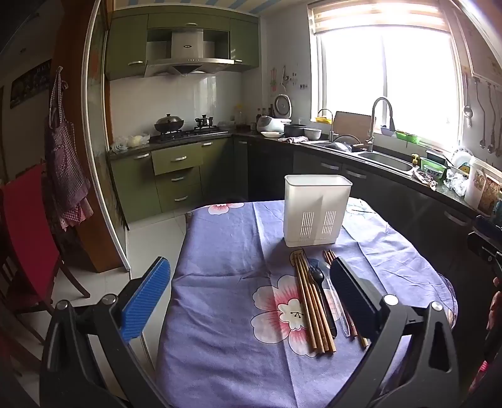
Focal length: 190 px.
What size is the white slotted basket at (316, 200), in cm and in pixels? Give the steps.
Real size ≈ 16.4 cm
Opposite edges: (317, 174), (317, 244)
Apparent size = 244 − 174 = 70 px
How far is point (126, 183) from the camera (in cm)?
153.3
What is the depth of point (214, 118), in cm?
231.6
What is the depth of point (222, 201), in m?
2.214
